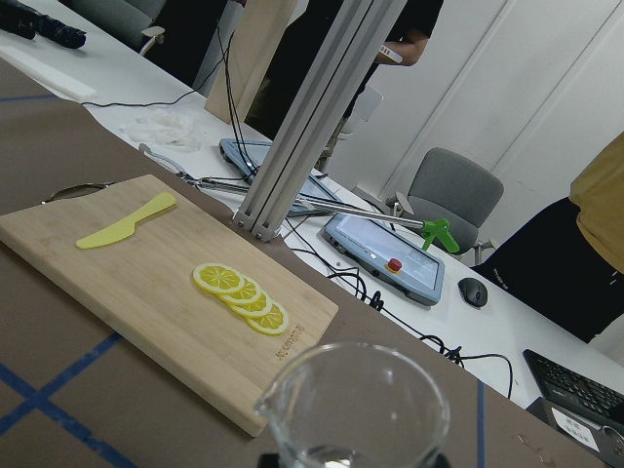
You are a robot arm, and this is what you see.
(1) I'd like the distance from the camera to pixel (257, 69). Report lengths in cm. No need to be exact. Say it as you would aloud.
Solution: One hundred twenty-eight centimetres.
(2) Pixel (389, 128): how much farther than pixel (299, 214) (cm)? No need to be exact. Say it as you would aloud.
Solution: One hundred forty-two centimetres.
(3) Which of the two, pixel (515, 441) or pixel (160, 352), is further from the camera?
Solution: Pixel (515, 441).
(4) What is the distance between the camera and pixel (464, 197) (cm)? No need to be exact. Say it as you would aloud.
Solution: Two hundred thirteen centimetres.
(5) Depth reading at pixel (90, 163) (cm)? No need to be exact. Say it as you would aloud.
Solution: Sixty-two centimetres.
